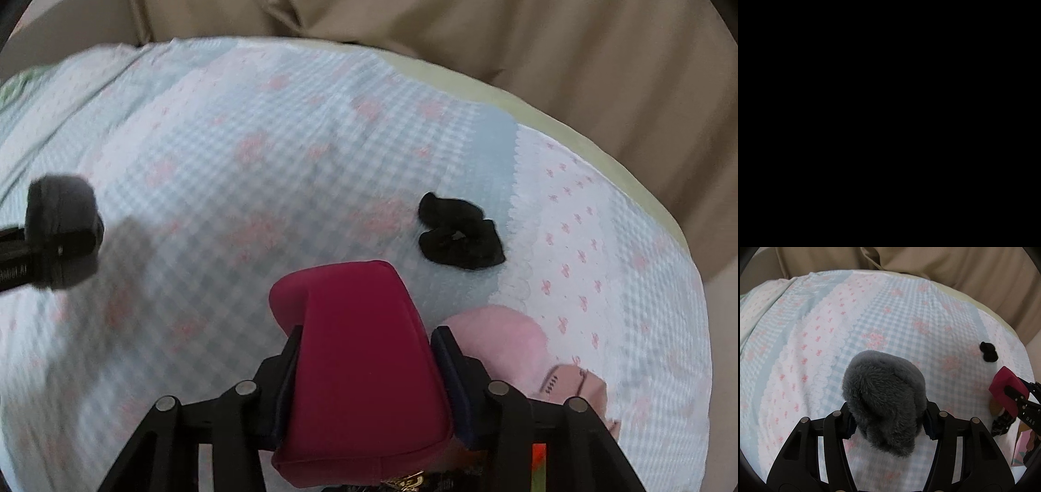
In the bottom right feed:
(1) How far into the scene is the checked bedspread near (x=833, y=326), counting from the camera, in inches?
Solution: roughly 8.1 in
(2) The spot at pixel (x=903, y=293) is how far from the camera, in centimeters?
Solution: roughly 29.2 cm
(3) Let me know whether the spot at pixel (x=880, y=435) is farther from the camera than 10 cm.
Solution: no
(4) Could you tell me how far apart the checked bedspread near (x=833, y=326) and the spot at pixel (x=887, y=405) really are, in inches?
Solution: roughly 8.0 in
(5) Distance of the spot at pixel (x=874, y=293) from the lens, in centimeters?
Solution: roughly 27.7 cm
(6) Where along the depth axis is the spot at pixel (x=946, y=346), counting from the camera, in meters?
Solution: roughly 0.211 m
